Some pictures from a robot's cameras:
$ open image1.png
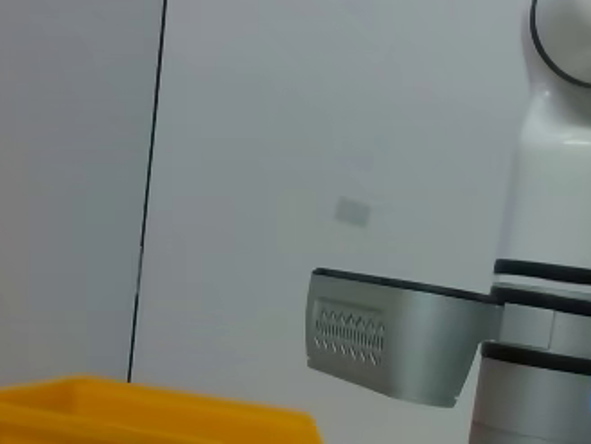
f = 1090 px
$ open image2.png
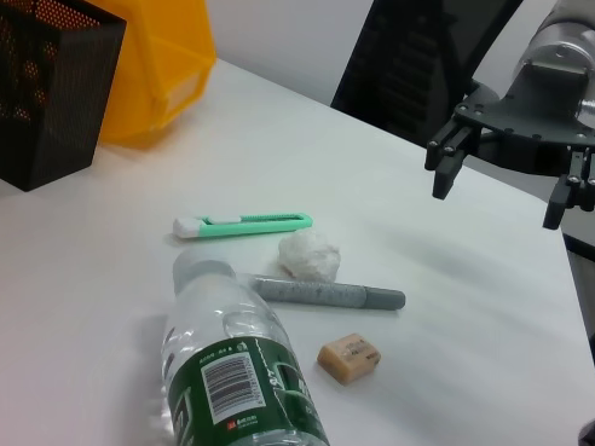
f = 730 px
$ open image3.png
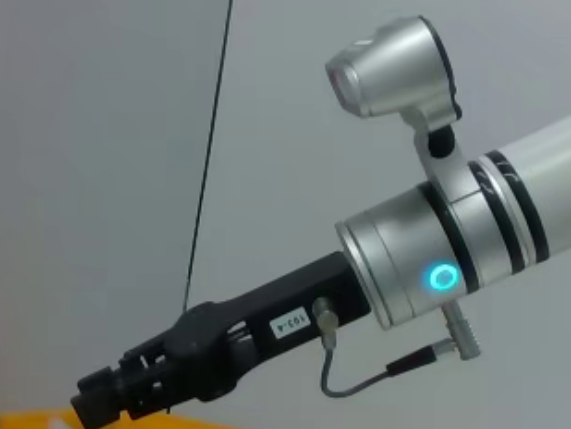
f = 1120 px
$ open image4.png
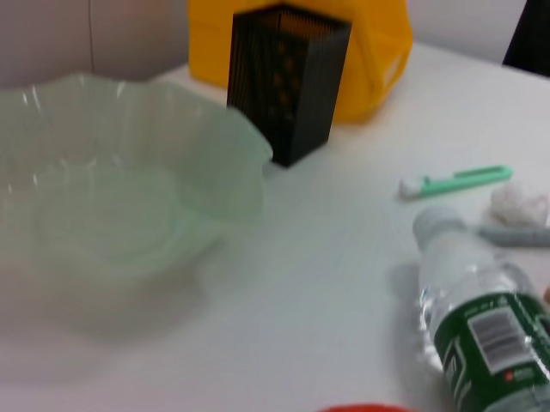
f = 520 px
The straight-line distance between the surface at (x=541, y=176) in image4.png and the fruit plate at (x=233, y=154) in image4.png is 302 mm.
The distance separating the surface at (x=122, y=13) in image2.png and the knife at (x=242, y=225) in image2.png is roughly 167 mm.
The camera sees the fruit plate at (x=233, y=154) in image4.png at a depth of 372 mm.
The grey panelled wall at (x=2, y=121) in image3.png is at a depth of 746 mm.
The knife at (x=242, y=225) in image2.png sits 509 mm from the camera.
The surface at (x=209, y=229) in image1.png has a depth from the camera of 980 mm.
